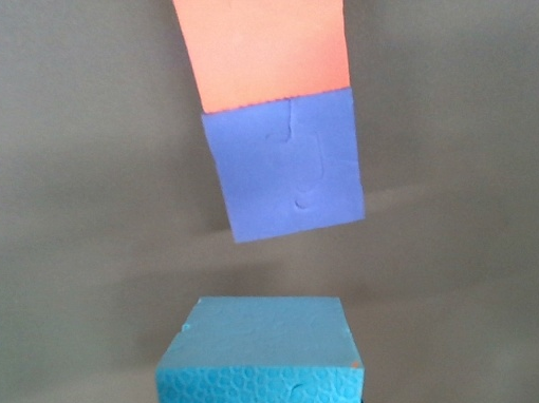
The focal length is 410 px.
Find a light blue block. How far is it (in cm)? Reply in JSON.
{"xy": [260, 377], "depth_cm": 11.4}
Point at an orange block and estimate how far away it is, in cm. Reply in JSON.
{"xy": [258, 52], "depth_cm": 15.1}
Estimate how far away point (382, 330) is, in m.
0.30
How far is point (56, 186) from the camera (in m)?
0.23
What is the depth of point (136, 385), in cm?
30.8
